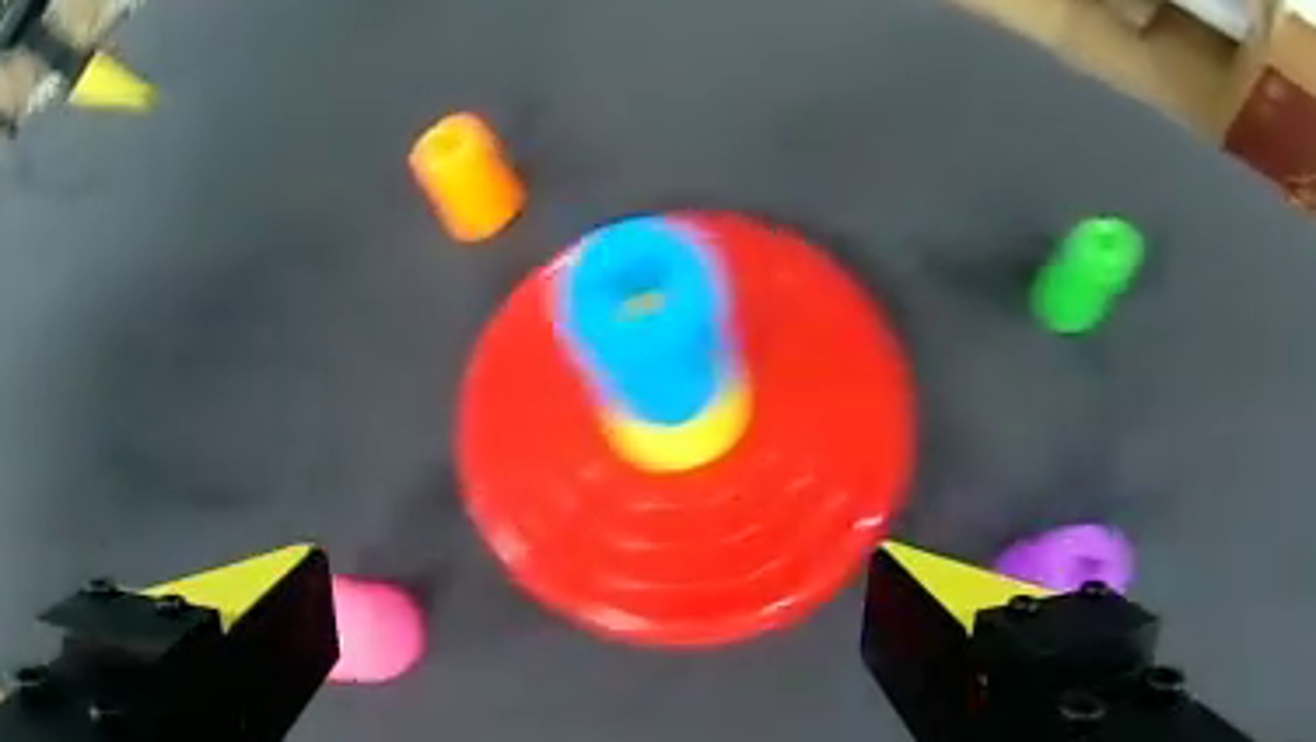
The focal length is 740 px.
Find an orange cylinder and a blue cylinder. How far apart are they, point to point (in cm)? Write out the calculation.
Orange cylinder: at (467, 180), depth ≈ 31.3 cm
Blue cylinder: at (638, 288), depth ≈ 18.9 cm
Offset across the image ≈ 8.7 cm
Depth offset = 31.3 − 18.9 = 12.4 cm
Total distance = √(offset across the image² + depth offset²) = √(8.7² + 12.4²) = 15.1 cm
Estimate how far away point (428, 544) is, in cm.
28.3
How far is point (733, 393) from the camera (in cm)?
23.7
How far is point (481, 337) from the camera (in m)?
0.320
